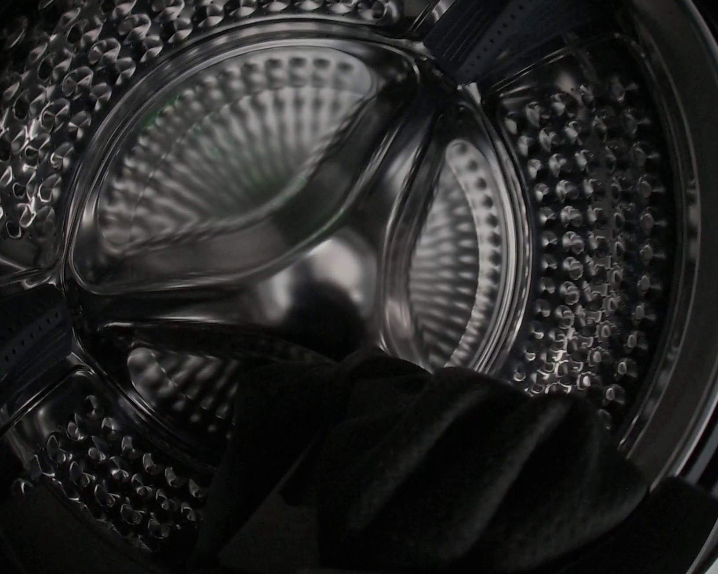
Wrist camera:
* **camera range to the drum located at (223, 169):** 0.15m
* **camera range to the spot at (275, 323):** 0.16m
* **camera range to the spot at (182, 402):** 0.18m
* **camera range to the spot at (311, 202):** 0.15m
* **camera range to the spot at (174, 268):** 0.14m
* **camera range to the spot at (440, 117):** 0.19m
